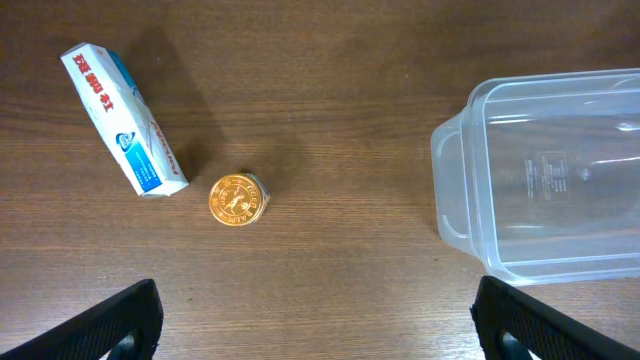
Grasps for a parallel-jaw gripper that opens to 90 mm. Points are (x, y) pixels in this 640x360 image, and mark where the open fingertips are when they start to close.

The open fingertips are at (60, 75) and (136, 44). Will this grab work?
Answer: No

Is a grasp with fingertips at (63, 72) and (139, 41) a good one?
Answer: No

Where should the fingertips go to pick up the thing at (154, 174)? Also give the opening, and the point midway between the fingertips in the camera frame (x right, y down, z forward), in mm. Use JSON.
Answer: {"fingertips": [[90, 143], [176, 109]], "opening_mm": 76, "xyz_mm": [-156, -46, 269]}

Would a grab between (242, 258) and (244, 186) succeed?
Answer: No

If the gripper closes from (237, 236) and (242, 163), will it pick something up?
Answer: Yes

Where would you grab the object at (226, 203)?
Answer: [[242, 164], [243, 236]]

